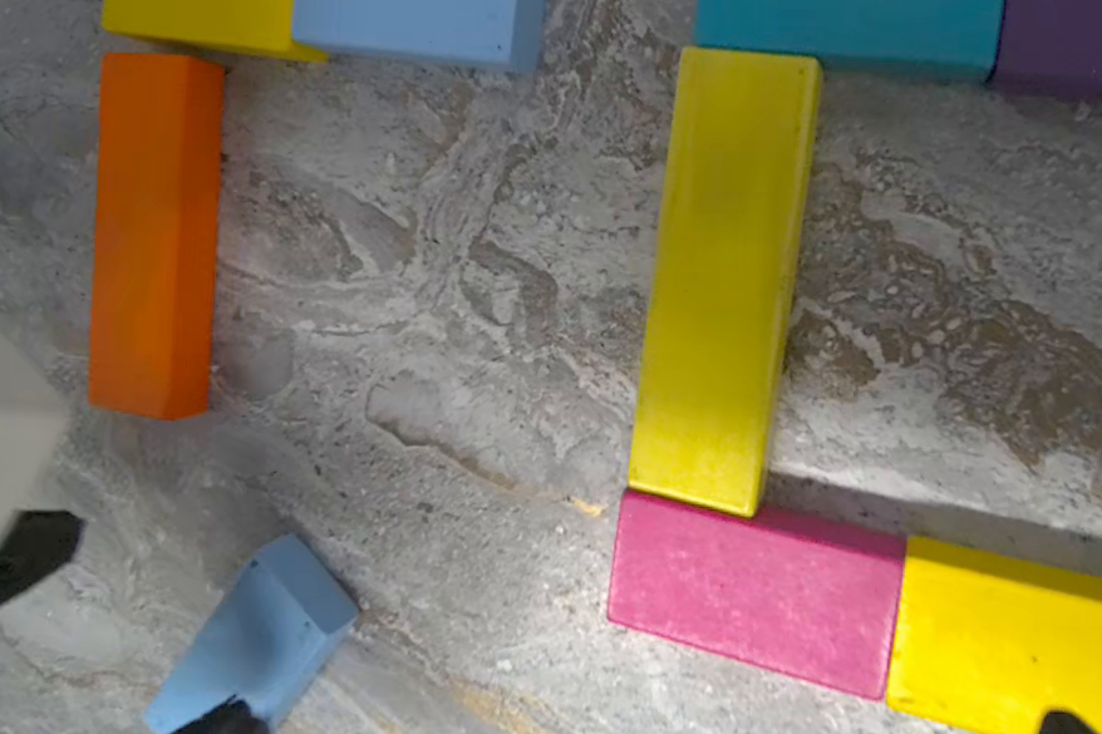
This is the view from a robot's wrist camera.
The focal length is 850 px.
farther item, the orange block at 158,117 vs the yellow block at 743,101:
the orange block
width of the orange block at 158,117:
1.3 inches
the yellow block at 743,101 span across:
1.1 inches
